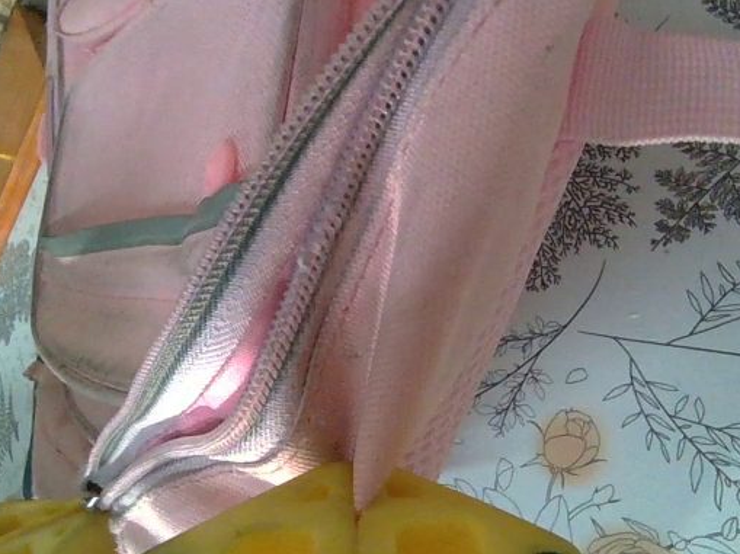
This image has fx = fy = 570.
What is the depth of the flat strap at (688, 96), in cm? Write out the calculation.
Real size ≈ 2.7 cm
Edges: (685, 139), (694, 35)
Size in pixels = √((694 − 685)² + (139 − 35)²) = 104 px
Distance = focal length × real size ÷ size in pixels = 570 × 2.7 ÷ 104 = 14.8 cm
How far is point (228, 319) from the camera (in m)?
0.101
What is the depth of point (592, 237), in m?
0.171
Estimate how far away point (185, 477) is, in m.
0.116
